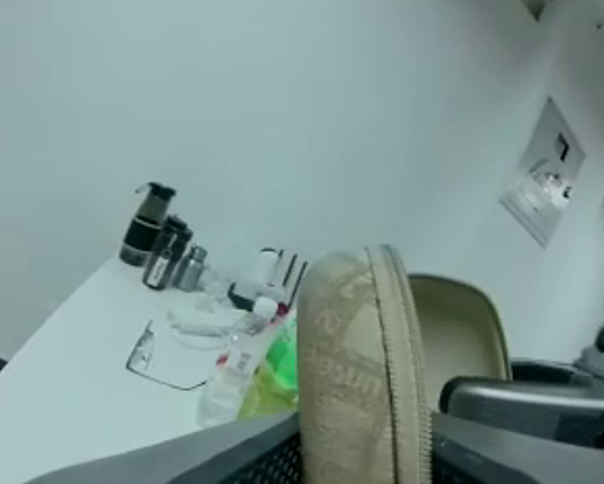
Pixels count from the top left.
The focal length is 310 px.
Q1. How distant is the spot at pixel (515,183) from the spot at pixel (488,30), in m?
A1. roughly 0.771 m

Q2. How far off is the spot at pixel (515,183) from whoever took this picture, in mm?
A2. roughly 1169 mm

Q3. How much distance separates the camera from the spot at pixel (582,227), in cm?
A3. roughly 136.4 cm

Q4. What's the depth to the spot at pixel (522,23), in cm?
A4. roughly 122.2 cm

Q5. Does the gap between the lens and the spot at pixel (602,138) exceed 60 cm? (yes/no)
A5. yes

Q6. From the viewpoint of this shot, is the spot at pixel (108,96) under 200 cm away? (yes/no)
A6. yes

